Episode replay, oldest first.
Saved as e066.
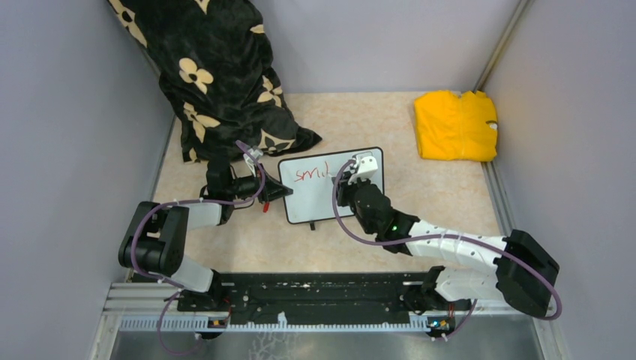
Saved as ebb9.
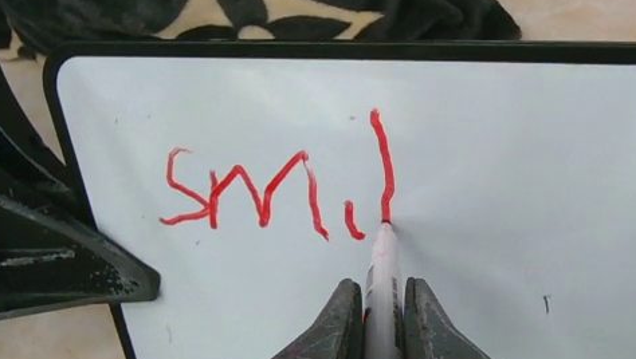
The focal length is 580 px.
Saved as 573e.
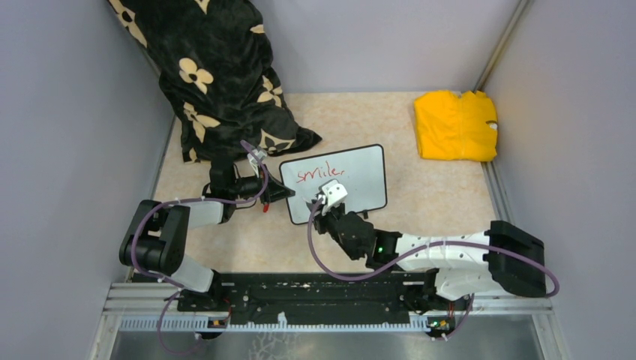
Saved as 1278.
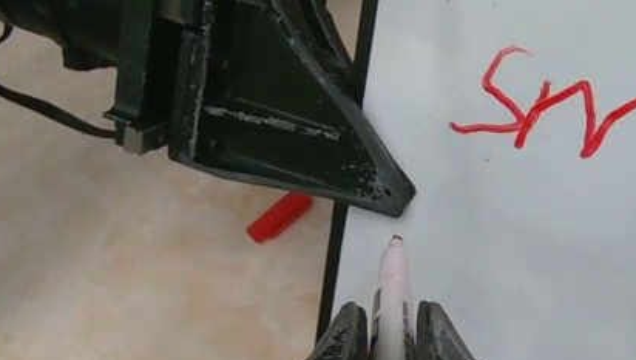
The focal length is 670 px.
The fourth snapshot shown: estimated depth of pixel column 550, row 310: 0.228 meters
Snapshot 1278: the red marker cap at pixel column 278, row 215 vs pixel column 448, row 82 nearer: Pixel column 448, row 82
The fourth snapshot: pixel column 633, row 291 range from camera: 0.211 meters
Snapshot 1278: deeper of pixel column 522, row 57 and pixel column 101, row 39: Pixel column 101, row 39
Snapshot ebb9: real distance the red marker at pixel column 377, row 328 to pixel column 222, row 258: 0.124 meters
